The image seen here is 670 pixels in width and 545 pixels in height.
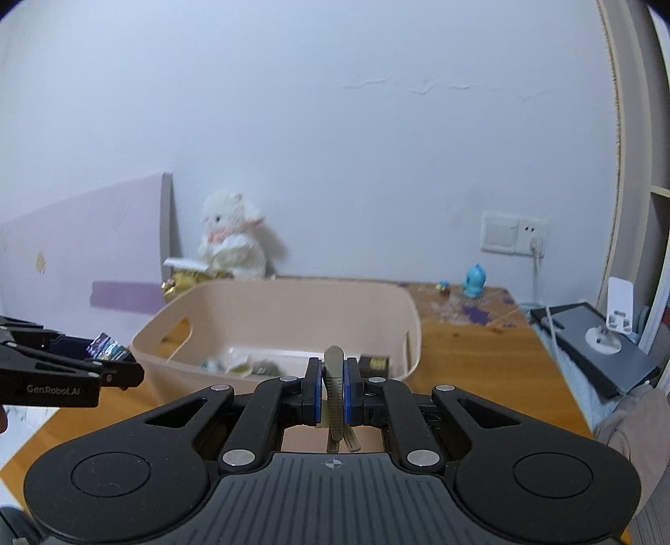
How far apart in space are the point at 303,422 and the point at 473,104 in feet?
2.290

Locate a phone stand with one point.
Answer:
[603, 340]

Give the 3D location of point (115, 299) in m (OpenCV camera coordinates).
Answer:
(-0.666, 0.013, 0.778)

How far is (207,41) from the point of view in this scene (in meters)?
0.544

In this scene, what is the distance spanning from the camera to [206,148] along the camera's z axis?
0.668 meters

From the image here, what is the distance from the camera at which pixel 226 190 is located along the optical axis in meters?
0.706

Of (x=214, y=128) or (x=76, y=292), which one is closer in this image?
(x=214, y=128)

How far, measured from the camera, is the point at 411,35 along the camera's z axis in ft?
1.594

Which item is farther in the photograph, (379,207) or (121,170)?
(121,170)

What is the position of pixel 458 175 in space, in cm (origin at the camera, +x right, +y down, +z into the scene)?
(26.8, -25.7, 60.6)

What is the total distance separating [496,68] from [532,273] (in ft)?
1.618

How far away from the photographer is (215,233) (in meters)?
0.638

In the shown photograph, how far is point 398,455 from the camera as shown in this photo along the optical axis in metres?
0.058

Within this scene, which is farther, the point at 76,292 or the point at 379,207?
the point at 76,292

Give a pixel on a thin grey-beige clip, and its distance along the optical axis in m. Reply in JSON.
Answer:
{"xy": [335, 377], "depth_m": 0.120}

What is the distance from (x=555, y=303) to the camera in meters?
0.670

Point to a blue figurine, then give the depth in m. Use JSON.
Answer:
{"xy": [475, 281], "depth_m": 0.612}

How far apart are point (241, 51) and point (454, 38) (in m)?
0.488

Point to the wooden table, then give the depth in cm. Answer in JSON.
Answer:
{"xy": [481, 369], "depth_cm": 41.1}

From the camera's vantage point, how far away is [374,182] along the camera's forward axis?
0.646 meters

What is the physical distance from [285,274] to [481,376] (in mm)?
526

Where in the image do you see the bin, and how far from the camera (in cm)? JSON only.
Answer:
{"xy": [289, 302], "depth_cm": 42.6}
